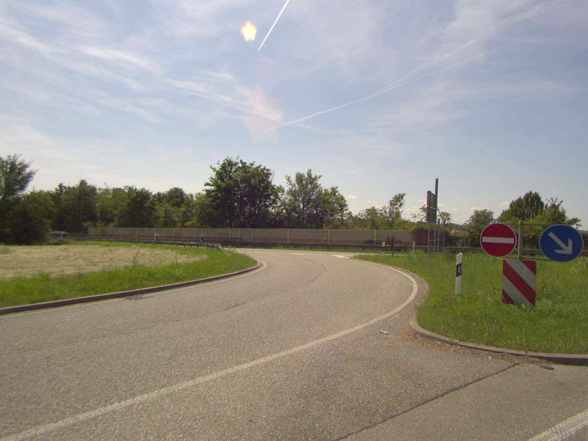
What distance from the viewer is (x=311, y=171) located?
49.8 metres

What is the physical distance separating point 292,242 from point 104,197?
46.3m

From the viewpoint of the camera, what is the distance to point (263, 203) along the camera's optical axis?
48958 millimetres

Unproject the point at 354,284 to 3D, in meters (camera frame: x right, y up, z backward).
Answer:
(1.72, -1.76, -10.70)

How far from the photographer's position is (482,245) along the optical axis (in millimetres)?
6765

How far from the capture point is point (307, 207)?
50870mm

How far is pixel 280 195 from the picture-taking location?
51693 mm

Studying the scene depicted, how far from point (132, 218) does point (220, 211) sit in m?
20.3

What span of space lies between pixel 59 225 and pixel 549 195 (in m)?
79.2

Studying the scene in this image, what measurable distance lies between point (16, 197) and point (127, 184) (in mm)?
30109

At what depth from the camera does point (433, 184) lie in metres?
21.8

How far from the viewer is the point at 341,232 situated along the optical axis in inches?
1537

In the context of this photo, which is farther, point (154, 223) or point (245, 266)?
point (154, 223)

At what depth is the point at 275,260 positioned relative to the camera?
737 inches

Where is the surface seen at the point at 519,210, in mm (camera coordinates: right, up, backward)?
(32457, 1417, -53386)

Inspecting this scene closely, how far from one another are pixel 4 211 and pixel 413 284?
117 feet

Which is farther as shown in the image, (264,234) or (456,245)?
(264,234)

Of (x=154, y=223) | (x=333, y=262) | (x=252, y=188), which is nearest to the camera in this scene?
(x=333, y=262)

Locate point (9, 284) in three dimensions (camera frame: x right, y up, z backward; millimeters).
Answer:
(-5784, -1246, -7778)

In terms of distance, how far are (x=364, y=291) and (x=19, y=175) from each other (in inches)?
1417

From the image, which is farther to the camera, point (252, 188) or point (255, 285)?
point (252, 188)

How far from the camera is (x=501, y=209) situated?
197ft

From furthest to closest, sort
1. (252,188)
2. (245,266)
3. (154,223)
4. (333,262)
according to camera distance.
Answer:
(154,223)
(252,188)
(333,262)
(245,266)
